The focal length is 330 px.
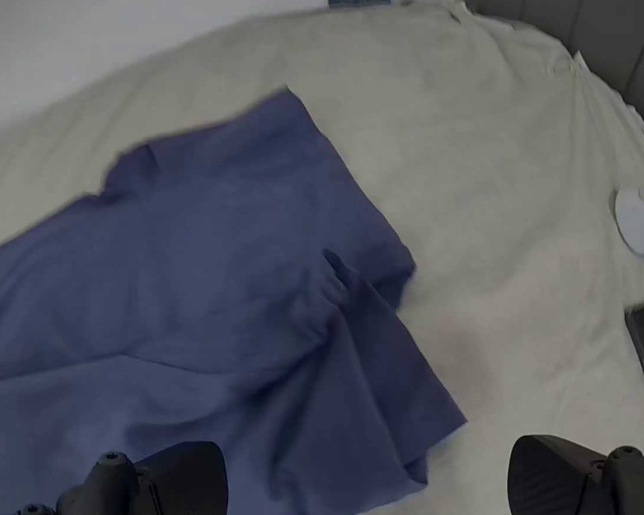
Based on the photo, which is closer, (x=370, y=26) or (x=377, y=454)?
(x=377, y=454)

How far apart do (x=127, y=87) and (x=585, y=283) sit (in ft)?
2.63

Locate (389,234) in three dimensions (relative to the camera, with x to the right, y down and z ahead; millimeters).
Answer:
(48, -17, 238)

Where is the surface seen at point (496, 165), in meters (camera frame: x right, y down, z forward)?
(0.156, -0.088, 0.270)

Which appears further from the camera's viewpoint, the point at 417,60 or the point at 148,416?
the point at 417,60

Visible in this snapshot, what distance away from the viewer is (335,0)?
2.544 feet

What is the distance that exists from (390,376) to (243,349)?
0.09m

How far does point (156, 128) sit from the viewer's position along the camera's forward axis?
1.333 feet

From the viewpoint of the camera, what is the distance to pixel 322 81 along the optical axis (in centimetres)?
40.7

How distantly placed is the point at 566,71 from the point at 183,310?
58.4 centimetres

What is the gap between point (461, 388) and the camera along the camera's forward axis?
176mm

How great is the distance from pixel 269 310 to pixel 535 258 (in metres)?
0.19

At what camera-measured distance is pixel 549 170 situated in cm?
25.7

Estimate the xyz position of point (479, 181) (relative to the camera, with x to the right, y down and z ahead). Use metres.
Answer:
(0.133, -0.068, 0.261)

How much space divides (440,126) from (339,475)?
31.9 cm

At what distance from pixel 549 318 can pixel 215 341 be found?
22.4 cm

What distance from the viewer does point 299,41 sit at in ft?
1.77

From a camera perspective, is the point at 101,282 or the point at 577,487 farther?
the point at 101,282

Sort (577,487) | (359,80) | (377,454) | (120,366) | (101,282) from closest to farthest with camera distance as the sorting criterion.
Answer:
1. (577,487)
2. (377,454)
3. (120,366)
4. (101,282)
5. (359,80)

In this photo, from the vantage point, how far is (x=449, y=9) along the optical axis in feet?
1.95

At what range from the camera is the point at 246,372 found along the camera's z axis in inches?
7.24

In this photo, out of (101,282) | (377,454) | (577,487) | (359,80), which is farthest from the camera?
(359,80)

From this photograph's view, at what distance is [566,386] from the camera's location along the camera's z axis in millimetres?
162
